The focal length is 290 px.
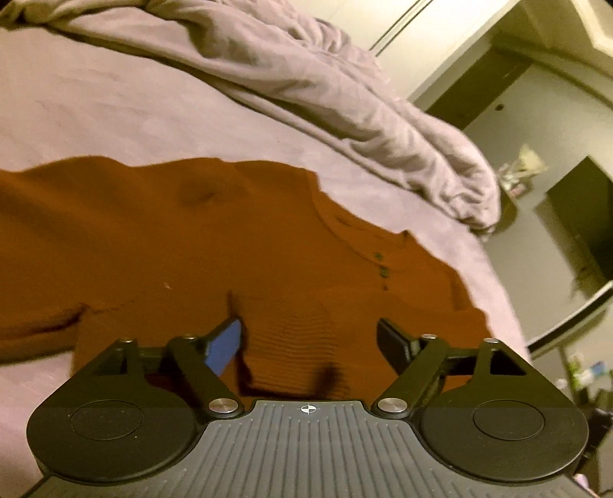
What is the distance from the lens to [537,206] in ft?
5.544

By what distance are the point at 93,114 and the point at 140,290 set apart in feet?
0.658

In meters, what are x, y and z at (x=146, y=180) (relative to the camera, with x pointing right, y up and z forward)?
(-0.126, 0.058, 0.194)

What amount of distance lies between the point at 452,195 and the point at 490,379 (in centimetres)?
70.0

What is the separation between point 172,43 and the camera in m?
0.313

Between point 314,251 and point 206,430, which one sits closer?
point 206,430

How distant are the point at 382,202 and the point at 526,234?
202.2 centimetres

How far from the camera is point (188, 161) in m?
0.230

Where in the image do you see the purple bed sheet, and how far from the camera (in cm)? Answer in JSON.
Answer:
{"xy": [114, 114], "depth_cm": 21.2}

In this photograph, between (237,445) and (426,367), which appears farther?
(426,367)

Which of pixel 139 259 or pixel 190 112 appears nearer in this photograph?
pixel 139 259

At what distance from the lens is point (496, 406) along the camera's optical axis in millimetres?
52

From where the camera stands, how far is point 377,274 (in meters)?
0.295

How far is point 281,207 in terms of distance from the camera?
10.36 inches

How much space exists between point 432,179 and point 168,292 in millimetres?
606

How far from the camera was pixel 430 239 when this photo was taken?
48.3 centimetres

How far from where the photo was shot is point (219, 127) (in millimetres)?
304

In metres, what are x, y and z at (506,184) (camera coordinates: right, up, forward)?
(1.477, 0.515, 1.702)
